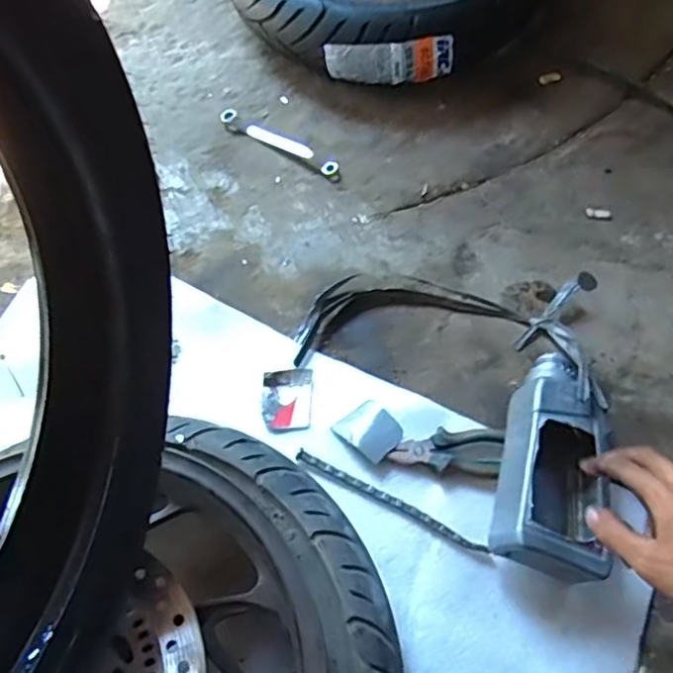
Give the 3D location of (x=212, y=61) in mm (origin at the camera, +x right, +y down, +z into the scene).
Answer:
(-189, -417, 950)

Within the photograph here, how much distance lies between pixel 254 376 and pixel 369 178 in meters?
0.324

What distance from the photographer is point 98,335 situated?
0.401 meters

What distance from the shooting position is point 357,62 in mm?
862

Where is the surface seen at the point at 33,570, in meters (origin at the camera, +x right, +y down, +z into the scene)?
(-0.206, 0.159, 0.425)

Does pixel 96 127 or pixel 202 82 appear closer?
pixel 96 127

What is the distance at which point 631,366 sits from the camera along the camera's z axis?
720 millimetres

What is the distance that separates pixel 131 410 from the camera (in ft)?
1.385

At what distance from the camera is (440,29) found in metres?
0.831

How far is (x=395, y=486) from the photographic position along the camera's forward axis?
25.63 inches

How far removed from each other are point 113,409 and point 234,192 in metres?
0.493

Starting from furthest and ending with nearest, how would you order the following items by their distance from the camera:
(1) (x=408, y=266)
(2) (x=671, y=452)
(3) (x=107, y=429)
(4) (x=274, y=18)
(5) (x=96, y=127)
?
(4) (x=274, y=18)
(1) (x=408, y=266)
(2) (x=671, y=452)
(3) (x=107, y=429)
(5) (x=96, y=127)

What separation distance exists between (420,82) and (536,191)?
0.245 m

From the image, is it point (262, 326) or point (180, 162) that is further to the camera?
point (180, 162)

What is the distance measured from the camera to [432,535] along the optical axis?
0.624 m

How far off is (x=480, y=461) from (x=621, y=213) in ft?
1.319

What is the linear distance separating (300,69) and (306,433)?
56.5cm

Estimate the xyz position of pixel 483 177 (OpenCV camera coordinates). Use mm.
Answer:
(199, -216, 848)

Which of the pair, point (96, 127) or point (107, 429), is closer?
point (96, 127)

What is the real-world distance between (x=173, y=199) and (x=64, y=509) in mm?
511

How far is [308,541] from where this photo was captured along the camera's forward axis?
21.53 inches

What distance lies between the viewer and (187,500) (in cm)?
53.1

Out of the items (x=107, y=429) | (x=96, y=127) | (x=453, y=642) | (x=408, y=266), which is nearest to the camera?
(x=96, y=127)
